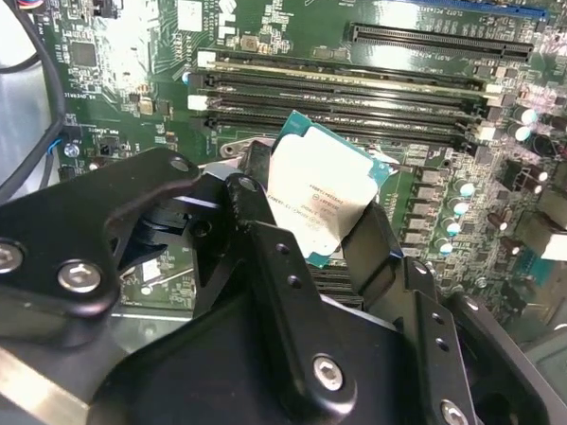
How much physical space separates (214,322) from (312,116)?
155 mm

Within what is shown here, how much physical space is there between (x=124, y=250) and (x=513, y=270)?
258 mm

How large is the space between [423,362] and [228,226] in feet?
0.19

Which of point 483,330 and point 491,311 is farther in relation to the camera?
point 491,311

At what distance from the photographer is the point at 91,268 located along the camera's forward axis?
0.208 ft

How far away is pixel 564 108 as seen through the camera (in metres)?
0.20

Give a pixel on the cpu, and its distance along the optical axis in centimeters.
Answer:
(319, 199), 14.6 centimeters

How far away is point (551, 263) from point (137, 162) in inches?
10.06

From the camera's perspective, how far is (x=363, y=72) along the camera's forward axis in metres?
0.19

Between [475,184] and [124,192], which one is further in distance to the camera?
[475,184]

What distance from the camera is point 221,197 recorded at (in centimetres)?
11.2

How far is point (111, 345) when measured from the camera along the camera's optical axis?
0.207 feet

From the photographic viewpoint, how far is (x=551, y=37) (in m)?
0.19

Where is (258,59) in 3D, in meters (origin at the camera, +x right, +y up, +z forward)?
(-0.013, 0.078, 0.191)

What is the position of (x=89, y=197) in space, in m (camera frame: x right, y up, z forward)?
(-0.040, 0.003, 0.078)

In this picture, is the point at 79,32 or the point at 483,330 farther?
the point at 79,32

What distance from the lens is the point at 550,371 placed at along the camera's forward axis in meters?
0.21

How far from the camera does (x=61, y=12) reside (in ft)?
0.59
